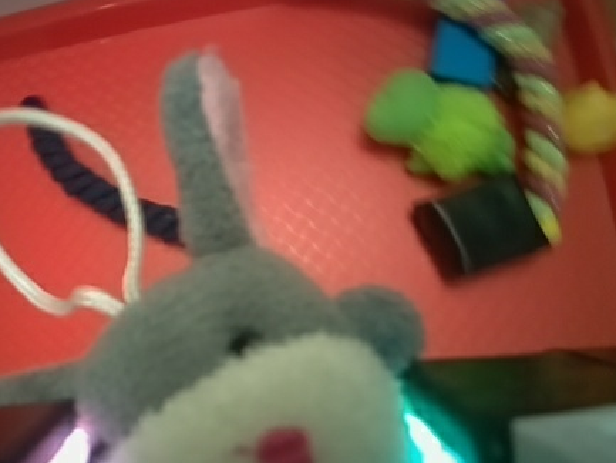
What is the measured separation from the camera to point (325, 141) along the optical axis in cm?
24.6

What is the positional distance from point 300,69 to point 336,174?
0.195 ft

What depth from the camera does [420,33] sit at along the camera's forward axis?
256 millimetres

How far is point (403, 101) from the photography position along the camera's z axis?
0.711 ft

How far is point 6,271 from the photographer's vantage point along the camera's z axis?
22.7cm

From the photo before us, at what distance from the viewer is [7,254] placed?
23.0 cm

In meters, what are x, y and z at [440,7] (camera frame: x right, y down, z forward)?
(0.063, -0.105, 0.233)

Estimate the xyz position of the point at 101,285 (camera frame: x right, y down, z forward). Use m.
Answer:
(-0.105, 0.027, 0.229)

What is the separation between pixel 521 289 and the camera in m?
0.238

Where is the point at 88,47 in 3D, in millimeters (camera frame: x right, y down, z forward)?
(-121, -104, 251)

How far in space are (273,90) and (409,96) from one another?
71mm

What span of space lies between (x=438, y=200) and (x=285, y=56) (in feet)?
0.362

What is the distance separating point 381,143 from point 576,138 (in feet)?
0.293

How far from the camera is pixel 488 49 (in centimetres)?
23.5

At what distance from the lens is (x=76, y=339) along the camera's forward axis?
0.224m

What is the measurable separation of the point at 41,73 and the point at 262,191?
0.144m

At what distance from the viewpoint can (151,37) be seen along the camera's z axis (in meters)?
0.253

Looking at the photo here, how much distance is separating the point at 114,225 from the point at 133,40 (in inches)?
4.09
